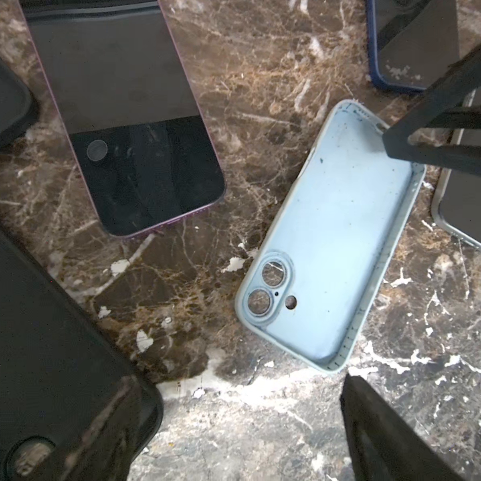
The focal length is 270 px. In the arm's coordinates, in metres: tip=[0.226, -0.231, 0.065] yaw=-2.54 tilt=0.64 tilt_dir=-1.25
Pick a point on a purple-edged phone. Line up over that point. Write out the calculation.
Purple-edged phone: pixel (152, 172)
Where the gripper would land: (217, 354)
Offset right in the picture ≈ -0.038 m
Offset up in the picture ≈ 0.093 m
Picture right, in the arm's axes = (cos(yaw), sin(yaw)) = (cos(-2.54), sin(-2.54)) = (-0.824, -0.566)
Picture up, in the arm's axes = (-sin(yaw), cos(yaw)) = (0.566, -0.824)
Move = offset right * picture right + offset up * picture up = -0.038 * (-0.824, -0.566) + 0.093 * (0.566, -0.824) = (0.084, -0.055) m
New position = tip + move = (0.226, -0.231) + (0.084, -0.055) = (0.310, -0.286) m
Distance to move = sqrt(0.084^2 + (-0.055)^2) = 0.100 m
Lined up before the move (within 0.02 m)? 0.100 >= 0.02, so no
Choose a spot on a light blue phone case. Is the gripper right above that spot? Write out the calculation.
Light blue phone case: pixel (328, 246)
Where the gripper would land: (217, 354)
Offset right in the picture ≈ 0.069 m
Offset up in the picture ≈ 0.058 m
Picture right, in the arm's axes = (cos(yaw), sin(yaw)) = (cos(-2.54), sin(-2.54)) = (-0.824, -0.566)
Picture up, in the arm's axes = (-sin(yaw), cos(yaw)) = (0.566, -0.824)
Move = offset right * picture right + offset up * picture up = 0.069 * (-0.824, -0.566) + 0.058 * (0.566, -0.824) = (-0.024, -0.087) m
New position = tip + move = (0.226, -0.231) + (-0.024, -0.087) = (0.202, -0.318) m
Distance to move = sqrt((-0.024)^2 + (-0.087)^2) = 0.090 m
Lined up (within 0.02 m)? 0.090 >= 0.02, so no
